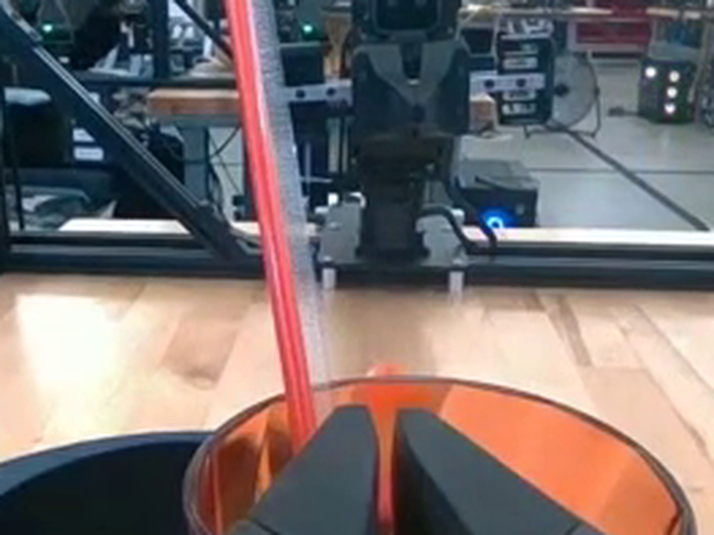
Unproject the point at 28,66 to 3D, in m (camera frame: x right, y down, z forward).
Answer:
(-0.273, -0.166, 0.724)

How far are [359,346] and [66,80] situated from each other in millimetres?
346

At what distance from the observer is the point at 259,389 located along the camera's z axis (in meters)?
0.550

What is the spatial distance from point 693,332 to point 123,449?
45.7 centimetres

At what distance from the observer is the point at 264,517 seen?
0.074m

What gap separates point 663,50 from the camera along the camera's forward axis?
5.116m

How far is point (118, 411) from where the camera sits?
51.3 cm

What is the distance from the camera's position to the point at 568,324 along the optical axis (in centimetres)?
67.1

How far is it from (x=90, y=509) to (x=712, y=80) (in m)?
5.335

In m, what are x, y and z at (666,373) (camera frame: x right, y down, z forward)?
(0.203, 0.071, 0.593)

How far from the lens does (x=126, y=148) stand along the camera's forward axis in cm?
74.8

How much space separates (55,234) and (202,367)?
0.290 meters

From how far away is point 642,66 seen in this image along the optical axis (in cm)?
515.2

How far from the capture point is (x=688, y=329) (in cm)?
67.0

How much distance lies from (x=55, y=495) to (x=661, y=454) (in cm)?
32.1

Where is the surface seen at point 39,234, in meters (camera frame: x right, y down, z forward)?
(-0.288, -0.029, 0.784)

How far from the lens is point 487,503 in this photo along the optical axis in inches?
3.07
